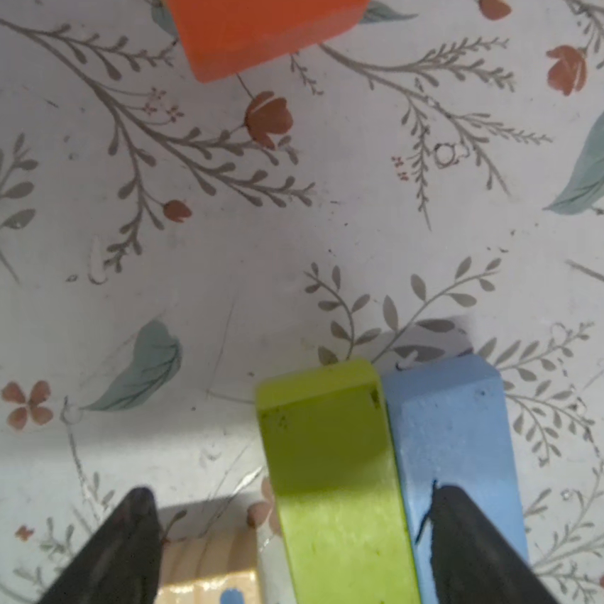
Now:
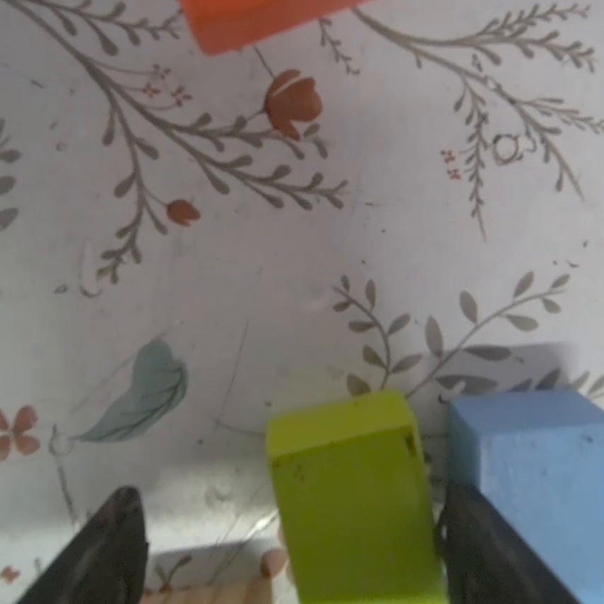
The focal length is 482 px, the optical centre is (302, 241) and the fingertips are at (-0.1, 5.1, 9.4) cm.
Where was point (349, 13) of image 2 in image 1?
[314, 47]
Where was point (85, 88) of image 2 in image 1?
[94, 107]
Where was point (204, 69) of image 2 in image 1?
[194, 91]
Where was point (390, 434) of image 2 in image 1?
[361, 399]
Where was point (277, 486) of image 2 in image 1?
[264, 446]
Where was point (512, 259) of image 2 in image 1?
[453, 246]
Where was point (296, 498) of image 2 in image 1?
[281, 453]
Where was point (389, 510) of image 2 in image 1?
[357, 458]
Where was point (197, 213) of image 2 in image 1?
[189, 212]
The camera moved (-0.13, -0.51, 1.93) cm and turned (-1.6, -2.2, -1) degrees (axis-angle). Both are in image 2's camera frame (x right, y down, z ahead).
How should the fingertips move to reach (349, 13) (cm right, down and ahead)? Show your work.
Same point in image 1: (314, 47)
Lens distortion: small
Corrected for the turn = (314, 47) rotated by (1.6, 2.2, 1) degrees = (336, 31)
Parallax in y = 31 - 13 = 18 px
Pixels from centre = 31 - 241 = -210 px
Depth = (focal length * move down - pixels from centre * move ahead) / parallax = (482 * (-0.51) - (-210) * 1.93) / 18 = (-245.82 - (-405.3)) / 18 = 159.48 / 18 = 8.9 cm
Right of the camera: about 0.9 cm
Down from the camera: about -3.9 cm
Offset = (right, down, depth) - fingertips = (0.9, -3.9, 8.9) - (-0.1, 5.1, 9.4) = (1.0, -9.0, -0.5) cm
If I closed now, would that point be between the fingertips? no
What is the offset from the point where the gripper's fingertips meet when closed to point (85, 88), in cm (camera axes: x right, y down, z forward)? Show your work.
Same point in image 1: (94, 107)
Lens distortion: small
Corrected for the turn = (94, 107) rotated by (1.6, 2.2, 1) degrees = (116, 91)
Parallax in x = 116 - 85 = 31 px
Pixels from centre = 116 - 302 = -186 px
Depth = (focal length * move right - pixels from centre * move ahead) / parallax = (482 * (-0.13) - (-186) * 1.93) / 31 = (-62.66 - (-358.98)) / 31 = 296.32 / 31 = 9.6 cm
Right of the camera: about -4.3 cm
Down from the camera: about -2.8 cm
Offset = (right, down, depth) - fingertips = (-4.3, -2.8, 9.6) - (-0.1, 5.1, 9.4) = (-4.2, -7.9, 0.2) cm
If I closed now, would that point be between the fingertips? no
